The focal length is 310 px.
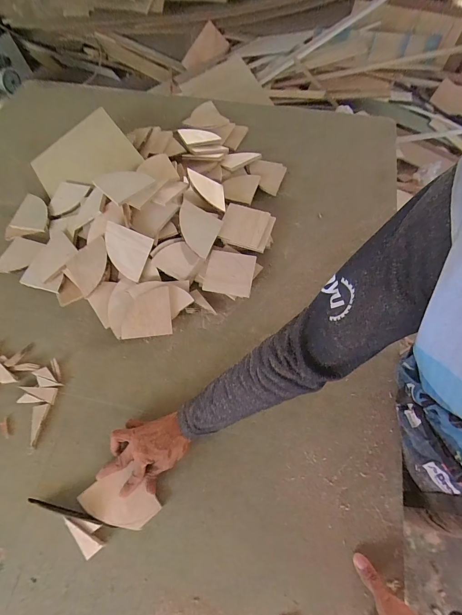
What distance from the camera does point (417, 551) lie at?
108.2 cm

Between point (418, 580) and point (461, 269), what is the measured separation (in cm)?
134.0

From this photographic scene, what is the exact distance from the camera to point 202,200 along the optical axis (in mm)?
722

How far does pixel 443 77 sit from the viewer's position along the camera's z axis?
139.9 centimetres

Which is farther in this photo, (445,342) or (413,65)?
(413,65)

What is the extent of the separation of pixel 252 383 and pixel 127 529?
0.32 meters

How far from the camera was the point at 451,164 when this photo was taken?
1.30 metres

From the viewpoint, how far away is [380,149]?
2.741 ft

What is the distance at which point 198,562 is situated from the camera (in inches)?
19.08

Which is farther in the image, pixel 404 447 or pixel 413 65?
pixel 413 65

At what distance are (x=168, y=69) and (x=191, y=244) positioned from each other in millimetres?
2245

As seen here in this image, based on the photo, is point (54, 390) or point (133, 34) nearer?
point (54, 390)

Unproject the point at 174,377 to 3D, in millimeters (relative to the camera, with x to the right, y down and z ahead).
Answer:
(-109, 135, 611)

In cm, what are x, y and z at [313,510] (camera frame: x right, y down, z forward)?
(13.3, 32.9, 50.8)

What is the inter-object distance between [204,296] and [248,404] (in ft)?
0.90

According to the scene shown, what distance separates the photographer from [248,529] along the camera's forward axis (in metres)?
0.50

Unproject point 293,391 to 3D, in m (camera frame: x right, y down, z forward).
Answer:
(0.088, 0.117, 0.438)

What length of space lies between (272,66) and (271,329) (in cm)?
133.4

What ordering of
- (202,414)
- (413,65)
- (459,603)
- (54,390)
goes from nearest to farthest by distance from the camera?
(202,414), (54,390), (459,603), (413,65)

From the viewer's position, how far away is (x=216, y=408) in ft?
1.56

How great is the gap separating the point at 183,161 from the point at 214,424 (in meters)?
0.65

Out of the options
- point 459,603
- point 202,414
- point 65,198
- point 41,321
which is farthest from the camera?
point 459,603

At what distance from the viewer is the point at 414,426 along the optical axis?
0.49 meters
